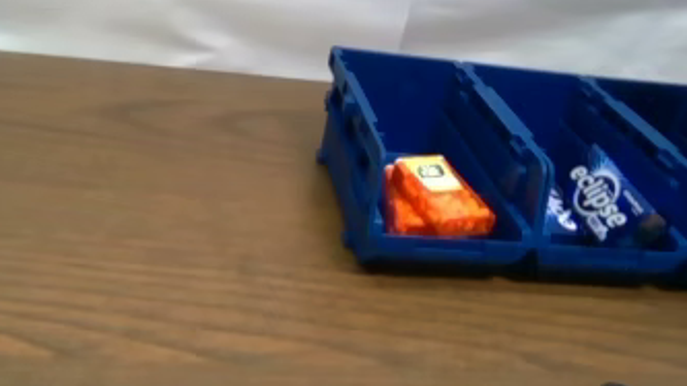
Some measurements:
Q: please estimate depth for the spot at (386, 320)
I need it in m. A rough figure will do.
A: 0.38m
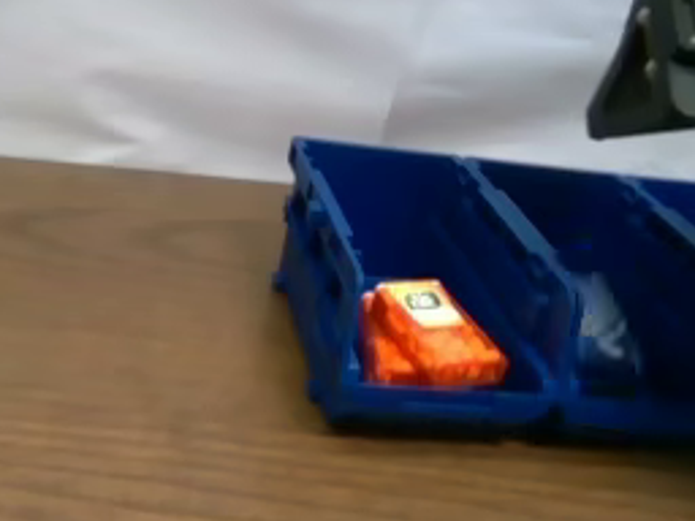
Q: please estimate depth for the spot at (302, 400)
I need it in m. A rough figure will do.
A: 0.42m
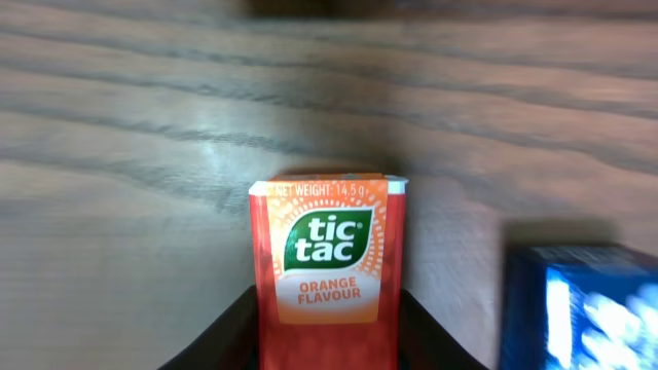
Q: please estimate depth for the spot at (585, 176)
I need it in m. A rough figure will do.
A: 0.12m
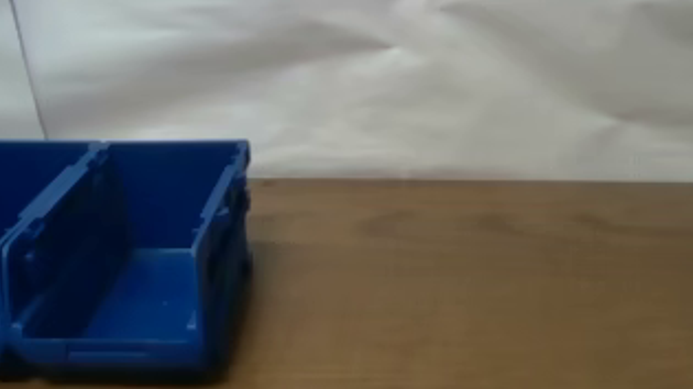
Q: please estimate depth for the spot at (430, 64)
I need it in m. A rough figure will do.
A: 0.55m
